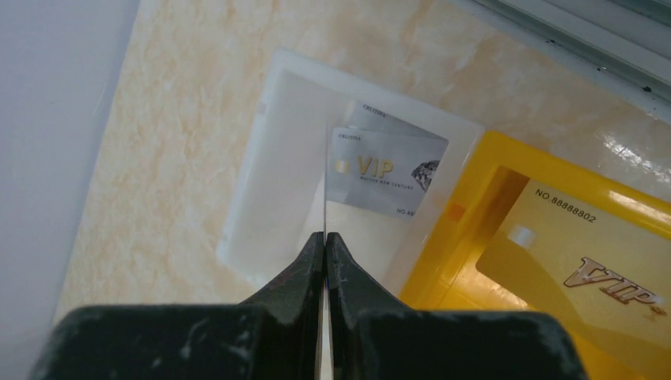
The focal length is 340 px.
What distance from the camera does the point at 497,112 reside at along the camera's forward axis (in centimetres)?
20.1

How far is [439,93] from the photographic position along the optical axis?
219 millimetres

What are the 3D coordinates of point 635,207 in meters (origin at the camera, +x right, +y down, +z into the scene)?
(0.101, 0.005, 0.114)

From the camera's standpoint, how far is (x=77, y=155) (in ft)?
1.58

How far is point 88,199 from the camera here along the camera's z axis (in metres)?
0.53

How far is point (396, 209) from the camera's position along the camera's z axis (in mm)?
230

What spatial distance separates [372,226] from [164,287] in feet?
1.02

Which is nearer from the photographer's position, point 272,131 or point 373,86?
point 373,86

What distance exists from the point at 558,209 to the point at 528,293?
0.04m

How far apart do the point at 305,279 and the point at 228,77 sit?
0.29 meters

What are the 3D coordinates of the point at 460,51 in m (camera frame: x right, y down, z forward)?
(0.077, -0.087, 0.209)

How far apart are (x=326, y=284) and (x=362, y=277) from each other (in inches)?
0.47

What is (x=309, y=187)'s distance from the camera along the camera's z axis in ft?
0.86

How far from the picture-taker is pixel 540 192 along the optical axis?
0.506ft

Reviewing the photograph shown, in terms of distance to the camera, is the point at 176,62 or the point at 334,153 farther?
the point at 176,62

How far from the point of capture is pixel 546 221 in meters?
0.15

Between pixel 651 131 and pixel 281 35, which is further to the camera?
pixel 281 35

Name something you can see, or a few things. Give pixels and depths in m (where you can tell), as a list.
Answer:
- clear tray (262, 158)
- thin card (324, 182): 0.268 m
- yellow bin (475, 158): 0.136 m
